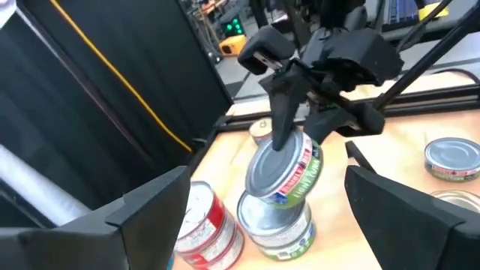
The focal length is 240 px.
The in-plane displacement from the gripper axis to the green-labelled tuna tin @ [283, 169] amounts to 29 mm right and 53 mm down.
